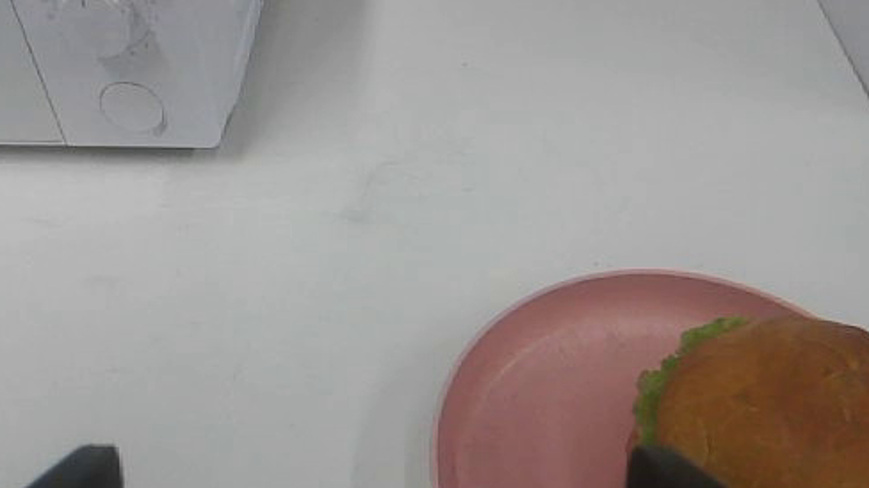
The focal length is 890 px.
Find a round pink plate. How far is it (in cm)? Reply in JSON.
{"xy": [536, 415], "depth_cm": 40.1}
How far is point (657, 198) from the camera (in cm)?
50.2
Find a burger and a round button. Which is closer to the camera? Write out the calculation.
Burger: pixel (816, 421), depth ~ 29.0 cm
Round button: pixel (132, 105), depth ~ 50.3 cm
Compare the depths: 29.0 < 50.3
Closer to the camera: burger
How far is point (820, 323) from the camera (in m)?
0.33
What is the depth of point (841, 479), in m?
0.28
